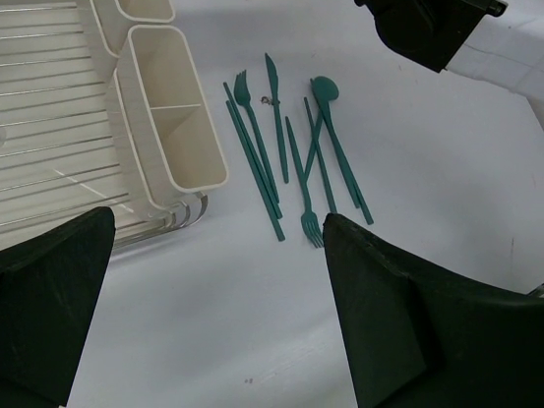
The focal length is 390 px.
If you crop this photo a little at a time from the bottom edge, which of the fork at 309,218 or the thin handle at 289,130 gets cut off first?
=> the fork
In a NumPy image array indexed as img[row, col] with row 0 at the top, is the row index of the teal utensil handle at 244,138 smaller than that of the fork at 309,218?
=> yes
